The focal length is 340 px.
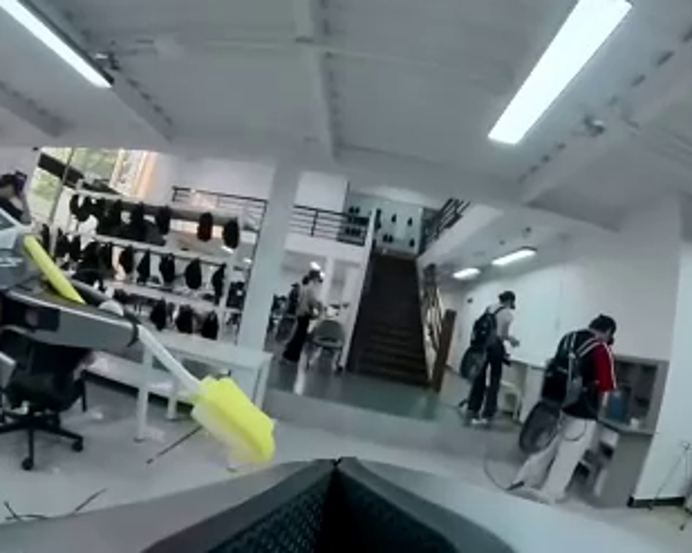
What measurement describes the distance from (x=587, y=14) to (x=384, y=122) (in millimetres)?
2001

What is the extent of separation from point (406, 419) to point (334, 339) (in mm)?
1805

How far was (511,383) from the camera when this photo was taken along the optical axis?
4175 millimetres

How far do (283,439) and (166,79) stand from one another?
11.095 feet

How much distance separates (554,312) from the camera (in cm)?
419.4

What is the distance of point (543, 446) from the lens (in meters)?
2.339

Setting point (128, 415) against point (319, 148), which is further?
point (319, 148)

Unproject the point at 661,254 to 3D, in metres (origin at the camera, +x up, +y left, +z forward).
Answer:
(0.249, -3.033, 2.563)

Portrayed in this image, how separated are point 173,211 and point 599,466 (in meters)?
4.404

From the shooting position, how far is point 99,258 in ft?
9.336

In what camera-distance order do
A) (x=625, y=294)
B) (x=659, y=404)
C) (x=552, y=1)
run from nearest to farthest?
(x=552, y=1) → (x=659, y=404) → (x=625, y=294)

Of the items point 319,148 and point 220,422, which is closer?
point 220,422

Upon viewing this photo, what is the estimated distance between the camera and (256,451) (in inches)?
11.08

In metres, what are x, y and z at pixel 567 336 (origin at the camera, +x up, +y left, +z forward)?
(-0.481, -1.810, 2.450)

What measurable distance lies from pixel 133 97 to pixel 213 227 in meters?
1.560

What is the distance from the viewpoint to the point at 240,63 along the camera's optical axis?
232.9 centimetres

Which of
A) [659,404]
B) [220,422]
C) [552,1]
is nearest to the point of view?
[220,422]

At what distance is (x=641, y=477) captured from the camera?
207.7 centimetres

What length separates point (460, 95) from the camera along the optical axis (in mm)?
2247

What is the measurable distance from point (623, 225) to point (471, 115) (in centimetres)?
235.7

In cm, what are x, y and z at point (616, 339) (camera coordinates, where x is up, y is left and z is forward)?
(-62.8, -282.2, 293.9)

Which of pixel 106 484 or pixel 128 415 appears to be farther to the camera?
pixel 128 415

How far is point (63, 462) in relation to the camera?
1.488 metres
